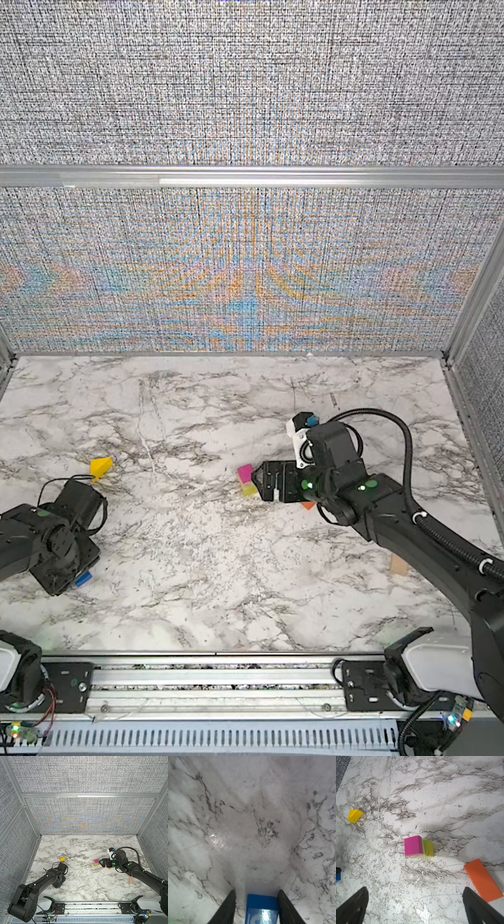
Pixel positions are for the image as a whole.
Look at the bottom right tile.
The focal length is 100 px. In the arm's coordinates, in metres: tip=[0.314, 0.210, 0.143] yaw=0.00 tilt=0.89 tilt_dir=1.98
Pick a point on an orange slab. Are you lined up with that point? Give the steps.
Orange slab: pixel (483, 880)
Where the gripper would land if lowered vertically: (442, 881)
Offset right in the image ≈ 0.072 m
Offset up in the image ≈ 0.005 m
Image right, in the arm's axes = (cos(yaw), sin(yaw)) = (cos(0.00), sin(0.00)) = (1.000, 0.000)
Image up, in the arm's axes = (-sin(yaw), cos(yaw)) = (0.000, 1.000)
Move = offset right × image right + offset up × image up = 0.072 × (1.000, 0.000) + 0.005 × (0.000, 1.000) = (0.072, 0.005) m
New position = tip + move = (0.314, 0.210) + (0.072, 0.005) = (0.386, 0.215) m
Length of the move = √(0.072² + 0.005²) = 0.072 m
Lined up (within 0.02 m)? 0.072 ≥ 0.02, so no
